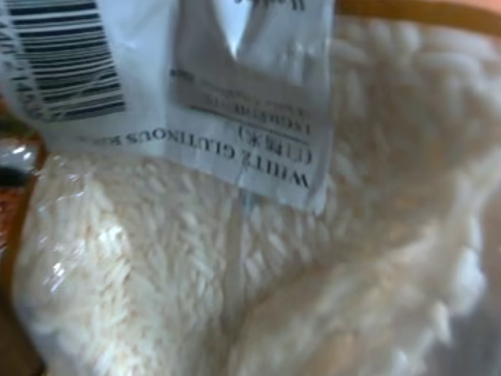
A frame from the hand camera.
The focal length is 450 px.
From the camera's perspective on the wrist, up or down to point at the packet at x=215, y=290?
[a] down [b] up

b

